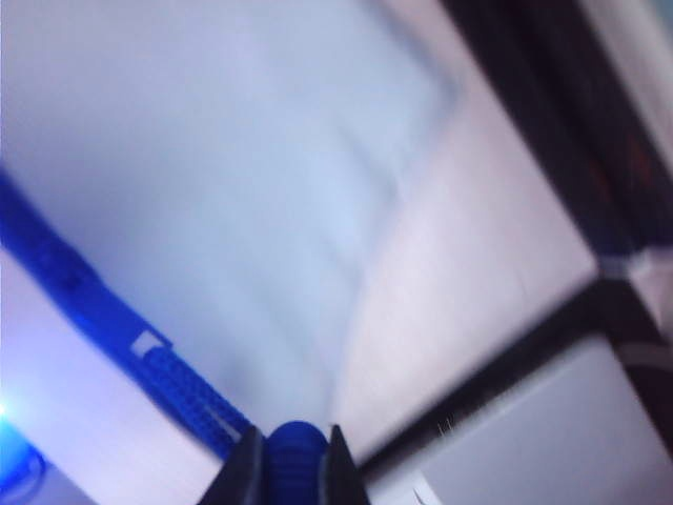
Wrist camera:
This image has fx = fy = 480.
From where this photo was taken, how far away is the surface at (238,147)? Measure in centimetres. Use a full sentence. The camera is separated from the surface at (238,147) by 25.5 centimetres.
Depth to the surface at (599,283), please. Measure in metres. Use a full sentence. Along the camera's viewing axis, the surface at (599,283) is 0.300 metres out.
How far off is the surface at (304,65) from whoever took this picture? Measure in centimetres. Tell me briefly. The depth of the surface at (304,65) is 25.5 centimetres.
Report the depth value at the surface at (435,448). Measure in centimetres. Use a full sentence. In camera coordinates, the surface at (435,448) has a depth of 26.8 centimetres.
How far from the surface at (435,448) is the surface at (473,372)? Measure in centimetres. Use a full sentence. The direct distance between the surface at (473,372) and the surface at (435,448) works out to 5.2 centimetres.
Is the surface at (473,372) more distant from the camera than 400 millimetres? Nope
